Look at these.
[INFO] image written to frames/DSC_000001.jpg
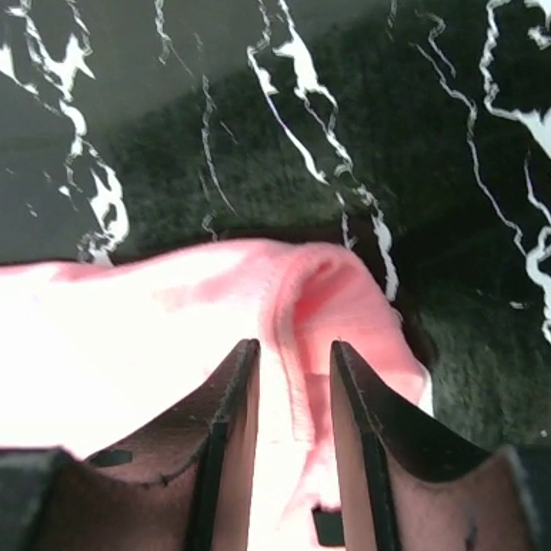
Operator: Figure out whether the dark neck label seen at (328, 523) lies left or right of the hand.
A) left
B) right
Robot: B
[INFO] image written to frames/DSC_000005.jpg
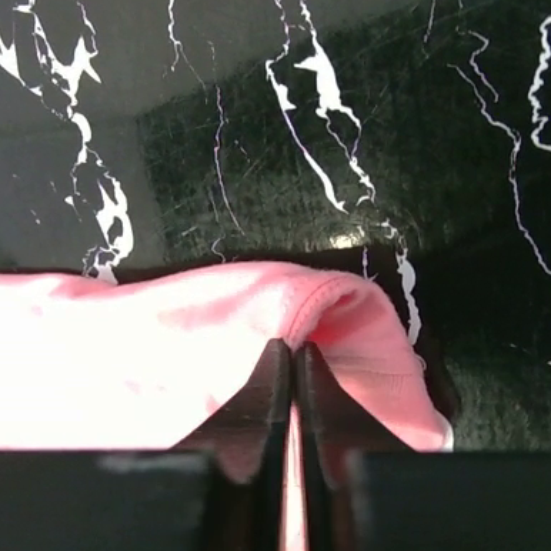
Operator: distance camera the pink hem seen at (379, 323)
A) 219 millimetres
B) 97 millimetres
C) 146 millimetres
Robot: C
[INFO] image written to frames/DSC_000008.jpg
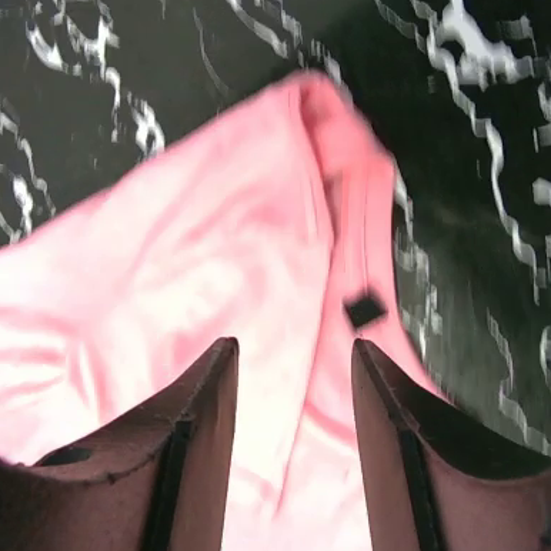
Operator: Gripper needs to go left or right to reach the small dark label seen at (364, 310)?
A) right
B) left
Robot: A
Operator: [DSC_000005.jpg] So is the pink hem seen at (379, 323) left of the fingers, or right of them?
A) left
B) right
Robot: B
